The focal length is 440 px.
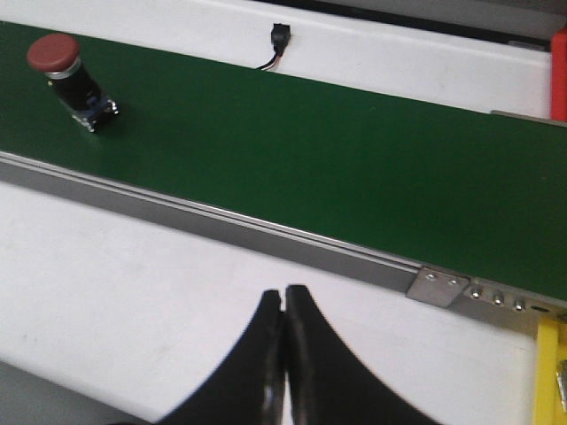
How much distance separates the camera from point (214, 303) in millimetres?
374

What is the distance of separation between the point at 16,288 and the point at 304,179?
27.3 centimetres

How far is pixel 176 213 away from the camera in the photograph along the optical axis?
14.58 inches

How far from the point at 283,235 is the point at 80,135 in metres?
0.198

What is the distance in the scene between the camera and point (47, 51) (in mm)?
309

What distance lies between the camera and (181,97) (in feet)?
1.292

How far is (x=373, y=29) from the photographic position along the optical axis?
0.521 m

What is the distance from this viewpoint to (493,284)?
0.972 ft

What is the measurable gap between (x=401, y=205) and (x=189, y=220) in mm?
177

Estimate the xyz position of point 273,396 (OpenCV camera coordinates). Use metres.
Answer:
(-0.001, 0.031, 0.069)

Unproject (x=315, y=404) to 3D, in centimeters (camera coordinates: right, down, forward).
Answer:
(0.5, 3.0, 6.5)

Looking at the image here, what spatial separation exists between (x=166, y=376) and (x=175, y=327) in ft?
0.126

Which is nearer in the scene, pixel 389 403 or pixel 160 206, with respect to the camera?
pixel 389 403

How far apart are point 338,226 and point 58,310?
252 millimetres

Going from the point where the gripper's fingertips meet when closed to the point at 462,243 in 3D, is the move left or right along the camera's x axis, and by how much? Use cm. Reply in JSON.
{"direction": "right", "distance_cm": 12.7}

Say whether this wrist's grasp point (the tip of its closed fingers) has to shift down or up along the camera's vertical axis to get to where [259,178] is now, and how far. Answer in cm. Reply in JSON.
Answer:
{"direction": "up", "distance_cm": 5.1}

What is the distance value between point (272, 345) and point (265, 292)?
0.024 metres

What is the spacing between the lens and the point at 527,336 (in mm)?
346

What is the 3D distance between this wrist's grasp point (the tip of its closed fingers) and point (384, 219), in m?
0.223

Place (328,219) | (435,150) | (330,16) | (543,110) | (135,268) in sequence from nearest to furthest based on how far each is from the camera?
(328,219) < (435,150) < (135,268) < (543,110) < (330,16)

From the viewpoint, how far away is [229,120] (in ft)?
1.242

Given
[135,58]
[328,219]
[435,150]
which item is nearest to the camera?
[328,219]

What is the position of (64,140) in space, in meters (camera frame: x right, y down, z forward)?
(-0.186, -0.053, 0.378)

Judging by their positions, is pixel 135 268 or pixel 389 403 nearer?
pixel 389 403

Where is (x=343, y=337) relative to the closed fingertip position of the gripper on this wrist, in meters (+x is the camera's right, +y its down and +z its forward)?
(0.048, 0.078, 0.238)

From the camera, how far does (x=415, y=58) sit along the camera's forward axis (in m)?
0.495

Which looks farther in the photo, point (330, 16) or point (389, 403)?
point (330, 16)
